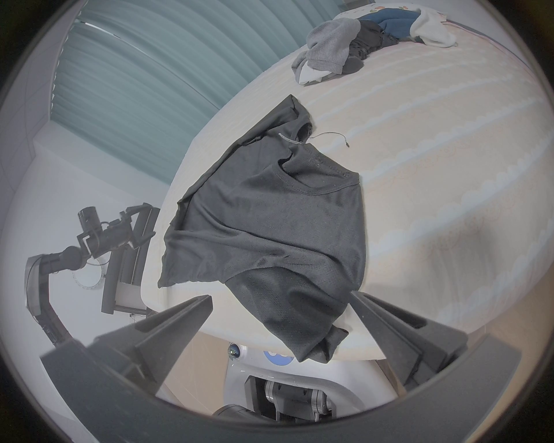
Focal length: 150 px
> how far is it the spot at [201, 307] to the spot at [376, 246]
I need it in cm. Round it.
~14 centimetres
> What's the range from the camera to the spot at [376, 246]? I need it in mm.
~116 millimetres
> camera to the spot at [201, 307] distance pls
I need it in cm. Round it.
~8 centimetres
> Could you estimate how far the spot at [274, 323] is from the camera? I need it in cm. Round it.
~11 centimetres
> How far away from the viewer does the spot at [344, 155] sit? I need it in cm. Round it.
~17 centimetres
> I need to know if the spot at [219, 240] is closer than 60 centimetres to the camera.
yep
